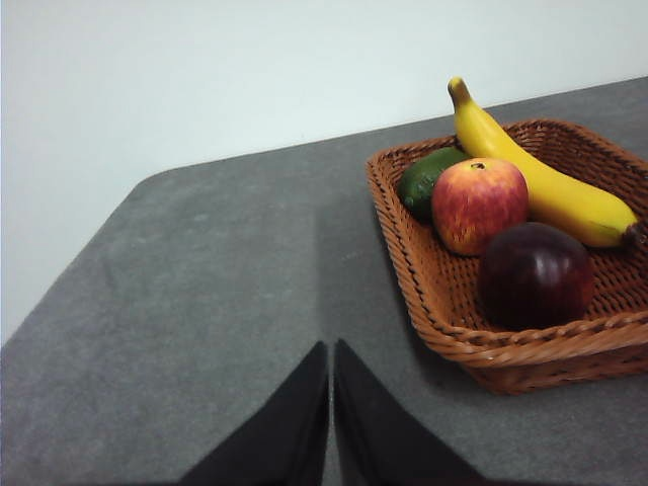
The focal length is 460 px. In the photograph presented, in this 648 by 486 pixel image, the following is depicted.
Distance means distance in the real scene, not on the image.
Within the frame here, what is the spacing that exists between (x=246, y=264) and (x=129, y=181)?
0.406 m

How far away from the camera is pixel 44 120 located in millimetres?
678

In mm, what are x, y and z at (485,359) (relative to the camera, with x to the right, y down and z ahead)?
(69, 52, 206)

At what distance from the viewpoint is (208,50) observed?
0.649 m

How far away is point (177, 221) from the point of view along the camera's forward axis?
0.546m

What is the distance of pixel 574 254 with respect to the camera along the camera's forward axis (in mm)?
247

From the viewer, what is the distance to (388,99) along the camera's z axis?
0.704 meters

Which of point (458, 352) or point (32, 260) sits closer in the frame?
point (458, 352)

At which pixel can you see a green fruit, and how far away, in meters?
[424, 178], 0.389 meters

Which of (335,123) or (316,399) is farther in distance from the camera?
(335,123)

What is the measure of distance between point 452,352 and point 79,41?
66.7 cm

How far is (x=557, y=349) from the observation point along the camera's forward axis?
201mm

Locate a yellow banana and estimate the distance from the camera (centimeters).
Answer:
[537, 178], 36.3 centimeters

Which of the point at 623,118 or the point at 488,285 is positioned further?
the point at 623,118

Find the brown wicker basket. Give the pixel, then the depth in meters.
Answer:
(525,348), 0.202 meters

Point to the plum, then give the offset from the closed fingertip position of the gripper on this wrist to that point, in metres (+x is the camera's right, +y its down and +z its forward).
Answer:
[537, 272], offset (0.110, -0.014, 0.126)

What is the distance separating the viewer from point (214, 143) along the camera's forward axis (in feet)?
2.340

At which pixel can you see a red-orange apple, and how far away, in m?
[478, 201], 0.320 m

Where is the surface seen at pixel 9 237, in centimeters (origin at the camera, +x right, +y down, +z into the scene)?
(-52.9, -1.0, 75.9)

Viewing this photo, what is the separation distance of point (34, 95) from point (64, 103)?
0.040 meters

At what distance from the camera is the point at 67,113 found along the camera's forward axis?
2.219ft

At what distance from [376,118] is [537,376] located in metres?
0.549
